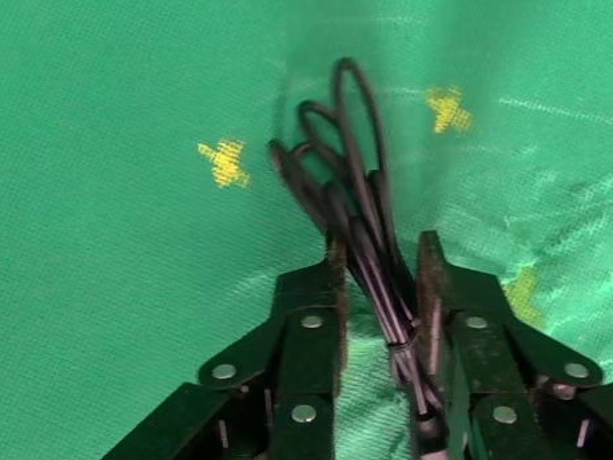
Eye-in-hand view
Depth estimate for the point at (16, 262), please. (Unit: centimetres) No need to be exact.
15 cm
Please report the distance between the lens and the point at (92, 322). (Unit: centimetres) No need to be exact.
15 cm
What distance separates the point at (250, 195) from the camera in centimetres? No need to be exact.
16 cm
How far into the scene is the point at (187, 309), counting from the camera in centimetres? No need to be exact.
16 cm
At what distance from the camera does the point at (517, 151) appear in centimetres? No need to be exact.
17 cm
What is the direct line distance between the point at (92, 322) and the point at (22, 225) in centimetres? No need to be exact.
3 cm
